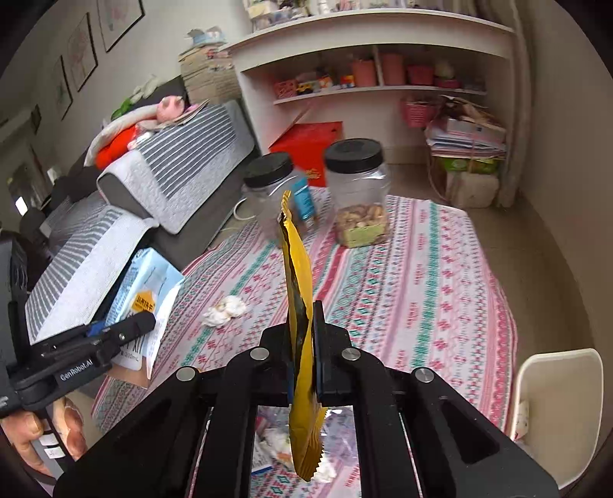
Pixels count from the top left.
1. Find the distance between the surface at (x=464, y=238) and the camera. Answer in millimetres.
Seen from the camera, the surface at (x=464, y=238) lies at a depth of 359 mm.
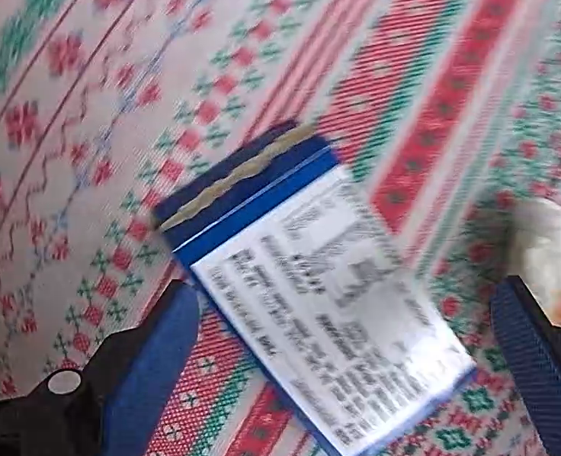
2. Find the distance between the surface at (x=534, y=368) and the camera. Answer in millimetres.
Seen from the camera, the surface at (x=534, y=368) lies at a depth of 85 mm.
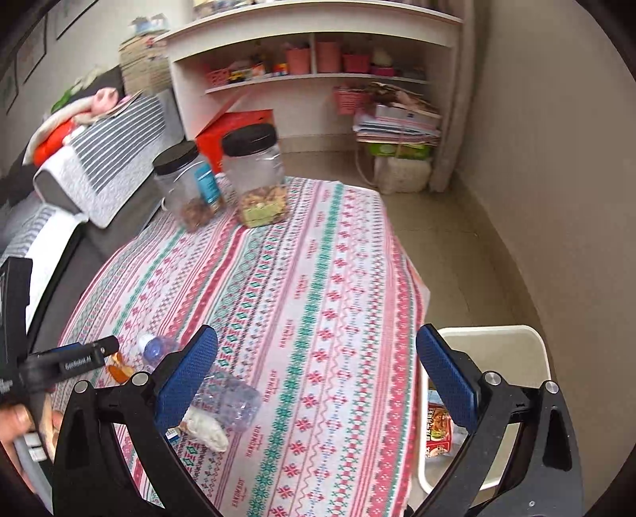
3. Find the distance between the surface at (x=400, y=423) and the camera. Answer in millimetres.
Seen from the camera, the surface at (x=400, y=423) lies at a depth of 212 mm.
